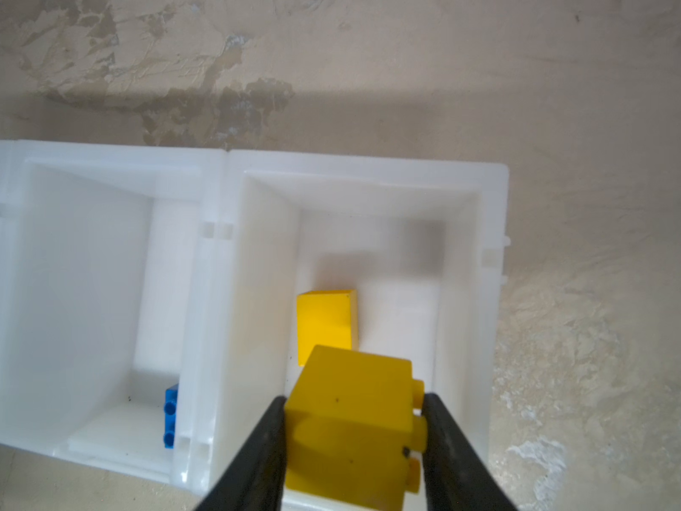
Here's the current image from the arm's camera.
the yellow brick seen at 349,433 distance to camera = 8.0 centimetres
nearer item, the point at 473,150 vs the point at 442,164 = The point at 442,164
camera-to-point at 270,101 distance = 21.7 centimetres
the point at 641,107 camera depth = 16.7 centimetres
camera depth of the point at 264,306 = 16.1 centimetres
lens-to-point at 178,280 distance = 22.3 centimetres
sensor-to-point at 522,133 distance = 18.0 centimetres
